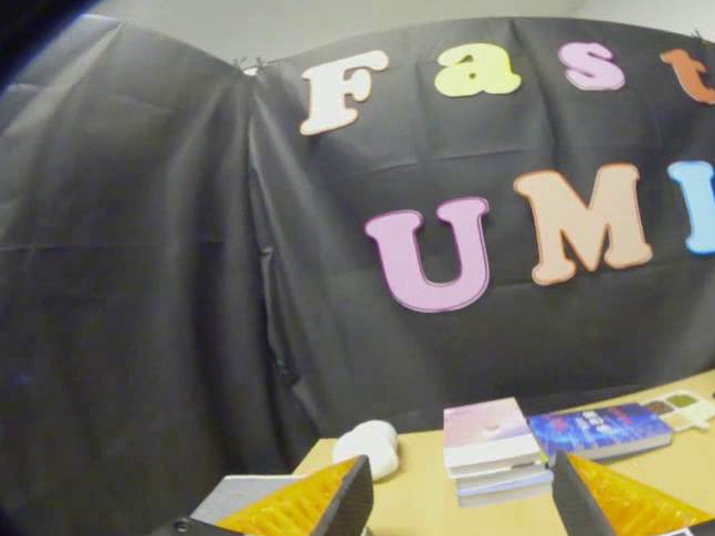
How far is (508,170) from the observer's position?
84.5 centimetres

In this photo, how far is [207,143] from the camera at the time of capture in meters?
0.936

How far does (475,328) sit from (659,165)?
752 mm

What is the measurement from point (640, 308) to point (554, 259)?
0.295 metres

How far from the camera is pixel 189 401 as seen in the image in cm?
73.3

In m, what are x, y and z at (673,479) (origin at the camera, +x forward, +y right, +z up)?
(0.307, 0.473, -0.379)

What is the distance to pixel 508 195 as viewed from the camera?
84.9 centimetres

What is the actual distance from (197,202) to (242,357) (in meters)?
0.479

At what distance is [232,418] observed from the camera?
0.832 meters

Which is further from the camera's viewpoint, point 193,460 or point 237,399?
point 237,399

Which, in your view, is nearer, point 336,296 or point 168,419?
point 168,419

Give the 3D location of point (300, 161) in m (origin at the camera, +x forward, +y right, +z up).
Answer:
(1.047, -0.189, 0.363)

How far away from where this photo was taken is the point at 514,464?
0.443 metres

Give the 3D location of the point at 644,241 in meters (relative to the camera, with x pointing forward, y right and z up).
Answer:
(0.732, 0.733, 0.112)

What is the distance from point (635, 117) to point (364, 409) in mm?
1253

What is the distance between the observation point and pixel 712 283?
0.652m

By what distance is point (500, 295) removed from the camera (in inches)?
34.07

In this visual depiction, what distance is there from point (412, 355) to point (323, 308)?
0.947ft

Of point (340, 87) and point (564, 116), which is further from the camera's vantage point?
point (340, 87)

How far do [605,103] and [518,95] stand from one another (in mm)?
249

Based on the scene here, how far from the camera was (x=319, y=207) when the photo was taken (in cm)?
102.7
